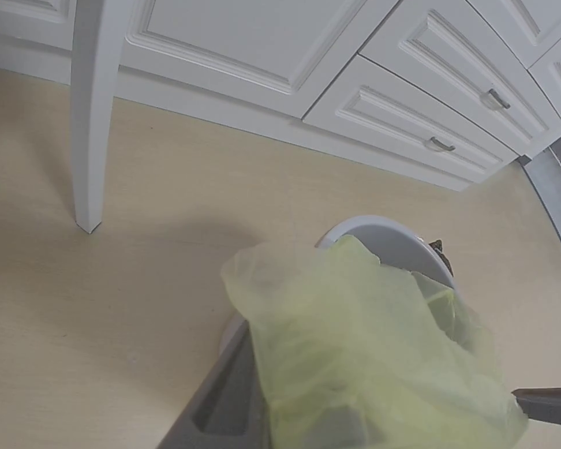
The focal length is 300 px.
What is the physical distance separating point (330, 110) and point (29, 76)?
1.884 ft

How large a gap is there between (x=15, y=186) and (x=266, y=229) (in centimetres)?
39.7

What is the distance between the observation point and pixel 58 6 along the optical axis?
284 millimetres

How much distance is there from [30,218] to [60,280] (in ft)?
0.31

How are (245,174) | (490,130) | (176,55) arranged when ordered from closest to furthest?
(176,55), (245,174), (490,130)

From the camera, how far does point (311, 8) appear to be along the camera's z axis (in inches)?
14.10

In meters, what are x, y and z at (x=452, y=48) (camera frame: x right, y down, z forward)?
(0.319, -0.306, 0.434)

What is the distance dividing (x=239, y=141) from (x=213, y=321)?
34.8cm

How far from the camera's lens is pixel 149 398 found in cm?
32.5

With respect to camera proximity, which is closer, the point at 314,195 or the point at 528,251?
the point at 314,195

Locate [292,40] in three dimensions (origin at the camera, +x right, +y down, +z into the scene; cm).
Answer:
(2.0, -28.3, 40.6)

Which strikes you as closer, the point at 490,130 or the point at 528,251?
the point at 490,130

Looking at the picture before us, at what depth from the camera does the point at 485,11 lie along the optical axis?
0.36 m

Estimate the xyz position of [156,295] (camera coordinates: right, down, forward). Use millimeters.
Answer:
(-163, 99, 383)

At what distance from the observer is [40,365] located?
274 millimetres

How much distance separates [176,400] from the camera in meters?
0.34

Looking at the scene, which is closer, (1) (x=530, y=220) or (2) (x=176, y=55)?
(2) (x=176, y=55)

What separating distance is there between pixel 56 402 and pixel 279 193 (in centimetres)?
47.6

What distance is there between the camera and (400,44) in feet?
1.40

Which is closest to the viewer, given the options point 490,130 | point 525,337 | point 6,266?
point 6,266

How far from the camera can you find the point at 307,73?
469 mm

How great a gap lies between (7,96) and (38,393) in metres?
0.44

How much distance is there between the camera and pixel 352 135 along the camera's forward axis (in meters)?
0.64
